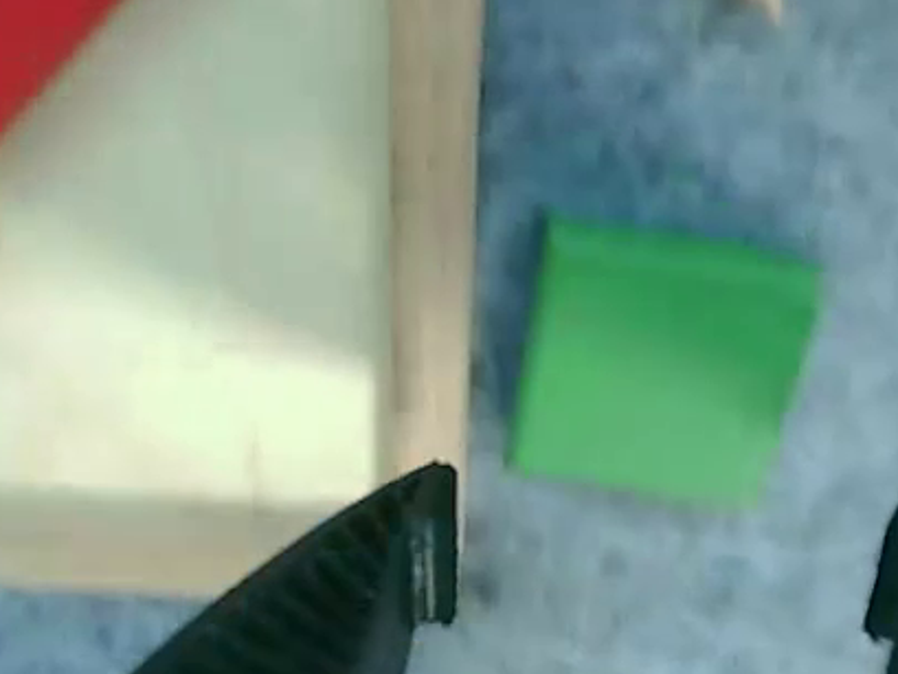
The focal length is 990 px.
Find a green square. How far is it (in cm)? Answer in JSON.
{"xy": [666, 339], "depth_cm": 12.5}
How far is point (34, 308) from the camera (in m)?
0.135
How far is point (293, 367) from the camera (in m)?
0.137
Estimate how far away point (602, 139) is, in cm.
12.3
